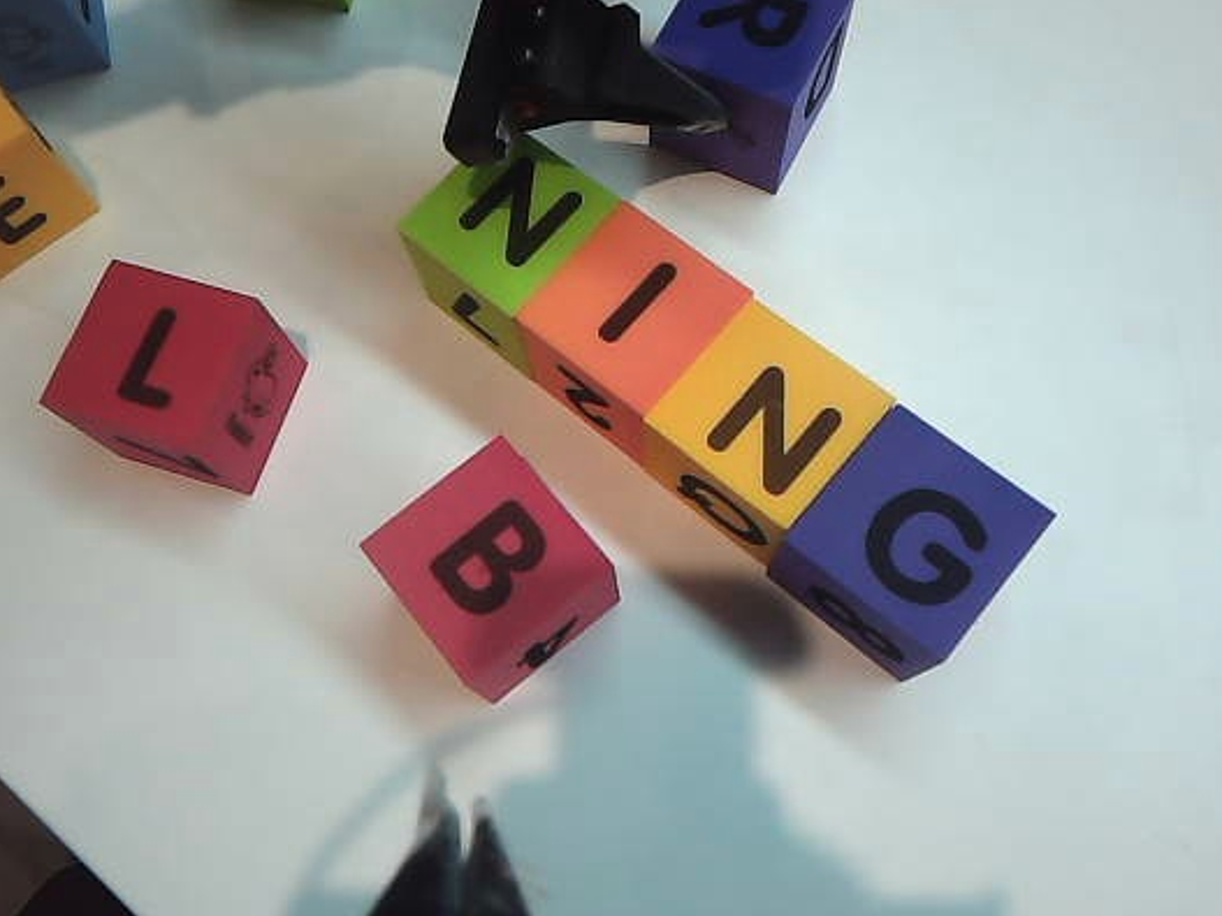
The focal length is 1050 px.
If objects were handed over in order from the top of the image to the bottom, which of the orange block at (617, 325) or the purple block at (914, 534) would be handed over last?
the purple block
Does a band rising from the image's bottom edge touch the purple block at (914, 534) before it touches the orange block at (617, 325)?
yes
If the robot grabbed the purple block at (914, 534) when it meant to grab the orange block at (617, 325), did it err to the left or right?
right
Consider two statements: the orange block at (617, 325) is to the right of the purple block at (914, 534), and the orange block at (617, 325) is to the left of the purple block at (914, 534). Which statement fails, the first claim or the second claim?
the first claim
